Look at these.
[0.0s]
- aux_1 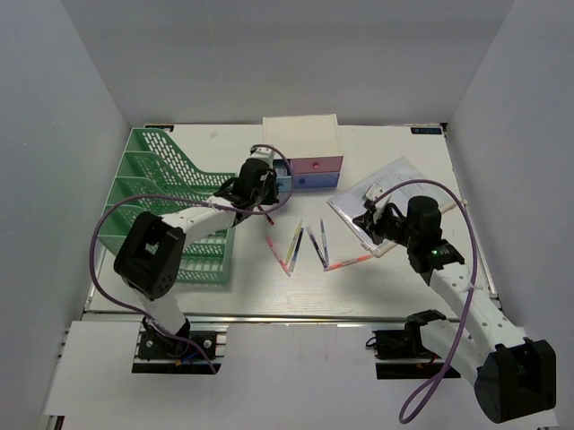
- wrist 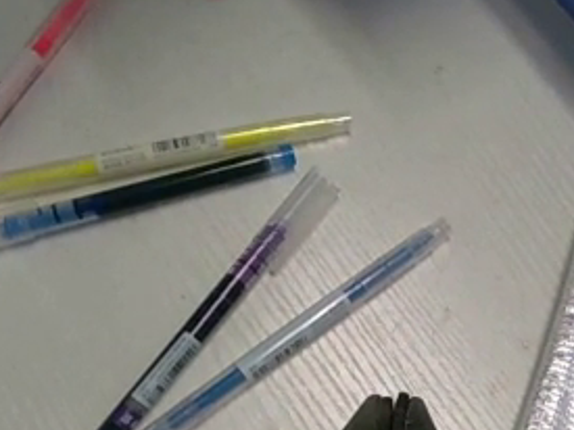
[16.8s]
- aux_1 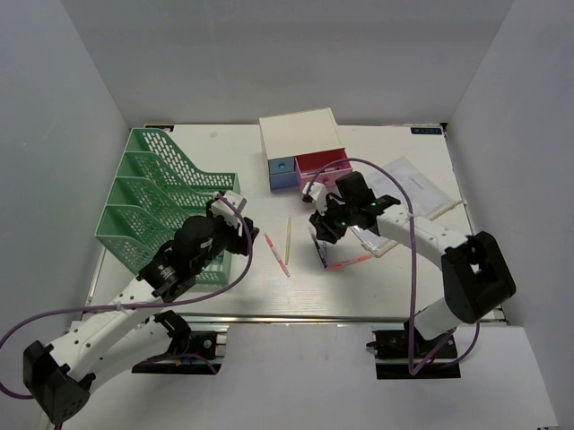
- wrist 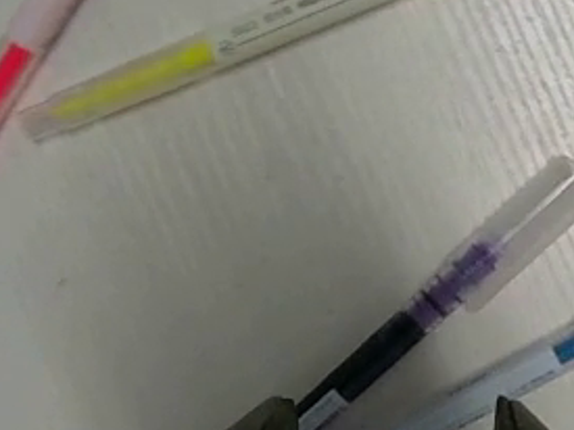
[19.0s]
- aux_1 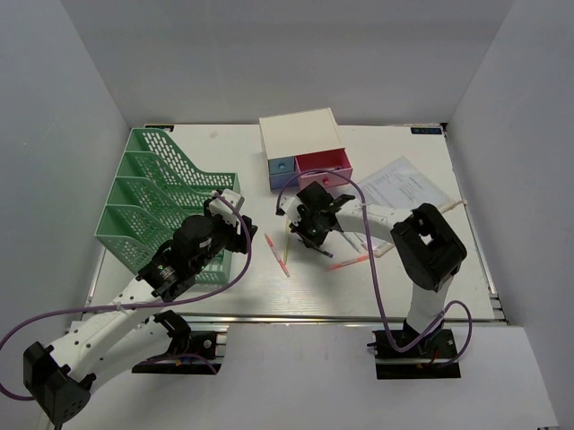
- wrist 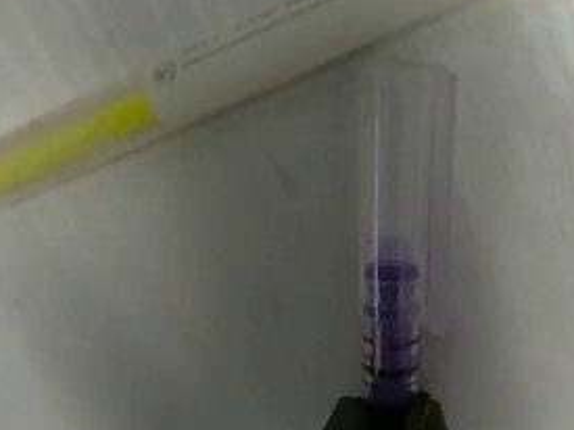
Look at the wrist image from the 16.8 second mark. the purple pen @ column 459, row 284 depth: 207 millimetres
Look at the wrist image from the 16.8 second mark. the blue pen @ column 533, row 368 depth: 205 millimetres
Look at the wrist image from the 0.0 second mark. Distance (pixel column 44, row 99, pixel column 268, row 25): 96 millimetres
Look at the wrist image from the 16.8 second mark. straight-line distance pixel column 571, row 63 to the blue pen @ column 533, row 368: 78 millimetres
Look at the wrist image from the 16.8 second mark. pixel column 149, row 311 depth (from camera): 226 millimetres
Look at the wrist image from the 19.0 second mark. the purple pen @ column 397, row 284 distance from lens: 134 millimetres
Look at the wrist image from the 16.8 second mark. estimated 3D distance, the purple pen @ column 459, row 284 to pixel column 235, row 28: 86 millimetres
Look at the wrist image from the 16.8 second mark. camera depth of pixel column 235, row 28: 217 millimetres
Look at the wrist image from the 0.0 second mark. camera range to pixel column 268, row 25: 371 millimetres
